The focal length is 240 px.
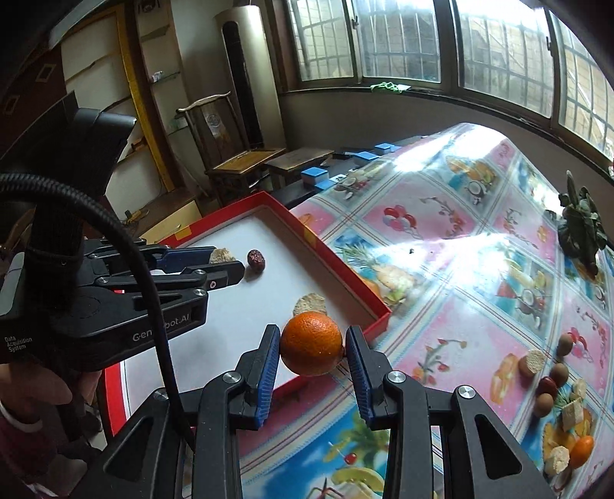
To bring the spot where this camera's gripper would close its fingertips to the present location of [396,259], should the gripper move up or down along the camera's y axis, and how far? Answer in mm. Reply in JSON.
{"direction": "up", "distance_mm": 52}

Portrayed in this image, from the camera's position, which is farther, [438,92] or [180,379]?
[438,92]

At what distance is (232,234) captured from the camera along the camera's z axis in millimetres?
310

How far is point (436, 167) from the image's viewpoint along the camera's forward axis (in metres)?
0.315

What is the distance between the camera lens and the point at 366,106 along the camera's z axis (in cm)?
118.6

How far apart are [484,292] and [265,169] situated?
142.9 cm

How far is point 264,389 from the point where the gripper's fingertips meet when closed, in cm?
5.3

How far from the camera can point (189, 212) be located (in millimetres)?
1502

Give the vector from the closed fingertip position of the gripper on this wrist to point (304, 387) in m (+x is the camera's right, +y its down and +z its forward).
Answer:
(-0.005, 0.056, 0.047)

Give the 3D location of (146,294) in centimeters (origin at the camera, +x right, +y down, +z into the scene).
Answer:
(-4.0, 0.5, 4.8)

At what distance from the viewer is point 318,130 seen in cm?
156.9

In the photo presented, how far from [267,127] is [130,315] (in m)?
1.900

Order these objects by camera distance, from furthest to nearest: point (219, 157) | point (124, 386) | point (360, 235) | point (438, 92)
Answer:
1. point (219, 157)
2. point (438, 92)
3. point (360, 235)
4. point (124, 386)

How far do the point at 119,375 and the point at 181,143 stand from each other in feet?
6.234

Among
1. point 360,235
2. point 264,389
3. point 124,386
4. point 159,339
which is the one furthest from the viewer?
point 360,235

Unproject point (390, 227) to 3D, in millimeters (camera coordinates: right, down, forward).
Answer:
(106, -60, 291)

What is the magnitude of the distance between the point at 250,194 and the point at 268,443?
1.388 metres

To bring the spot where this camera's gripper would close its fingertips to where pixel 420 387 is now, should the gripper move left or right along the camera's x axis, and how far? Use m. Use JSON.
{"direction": "right", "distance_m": 0.038}

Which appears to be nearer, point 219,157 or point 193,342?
point 193,342

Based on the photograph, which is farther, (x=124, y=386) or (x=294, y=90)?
(x=294, y=90)

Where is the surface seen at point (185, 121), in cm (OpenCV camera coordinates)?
(-95.6, -116.4, 136.3)

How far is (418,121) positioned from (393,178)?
109.8cm

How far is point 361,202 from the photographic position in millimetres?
310

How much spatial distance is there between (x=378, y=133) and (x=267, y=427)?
155.5 centimetres

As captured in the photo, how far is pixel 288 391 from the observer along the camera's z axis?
0.514 ft

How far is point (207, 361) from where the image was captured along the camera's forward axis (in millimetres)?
189

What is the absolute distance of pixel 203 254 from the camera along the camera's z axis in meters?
0.183
